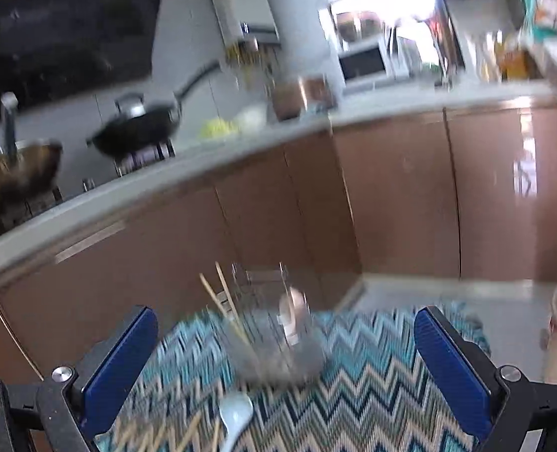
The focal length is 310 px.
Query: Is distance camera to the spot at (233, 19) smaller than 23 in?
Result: no
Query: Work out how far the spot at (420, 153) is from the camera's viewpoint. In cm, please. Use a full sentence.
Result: Along the camera's viewing axis, the spot at (420, 153) is 95.4 cm out.
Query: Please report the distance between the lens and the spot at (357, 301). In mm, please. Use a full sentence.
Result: From the viewpoint of this photo, the spot at (357, 301) is 1292 mm away.
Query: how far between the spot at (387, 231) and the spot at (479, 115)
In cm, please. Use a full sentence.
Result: A straight line from the spot at (387, 231) to the spot at (479, 115) would be 58.0 cm long.
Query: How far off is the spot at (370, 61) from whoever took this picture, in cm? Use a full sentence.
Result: The camera is separated from the spot at (370, 61) by 136.7 cm.
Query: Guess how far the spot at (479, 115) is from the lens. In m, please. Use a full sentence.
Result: Relative to the camera, the spot at (479, 115) sits at a depth of 0.767 m.
